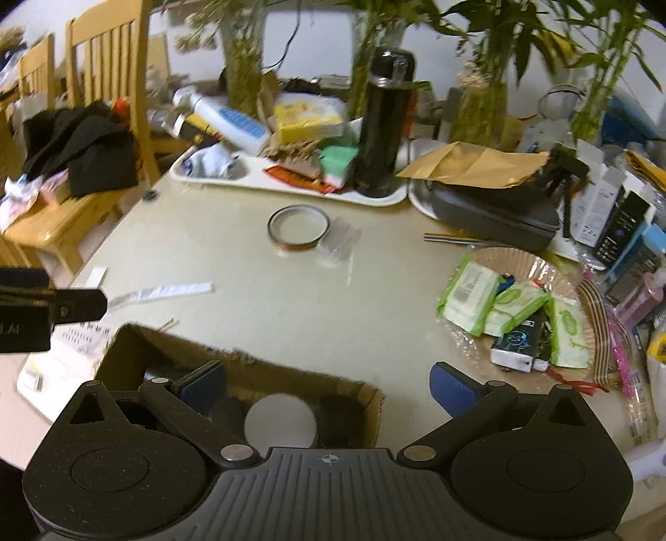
Operator: Distance of the point at 93,397 from the lens (cm)?
Robot: 6.4 centimetres
Operator: Which of the two, the point at 439,160 or the point at 592,373, is further from the camera?
Robot: the point at 439,160
Operator: Which sits in front relative to the camera, the point at 247,408 or the point at 206,339?
Robot: the point at 247,408
Operator: Distance of the point at 247,408 relative to the point at 93,397 (cm)?
Robot: 22.6 centimetres
Operator: Let me know the depth of the point at 464,273. Report lengths in cm.
Robot: 35.3 centimetres
Operator: Please tell me the depth of the point at 202,311 as seen from the camera. Report lengths in cm.
Robot: 34.4 centimetres
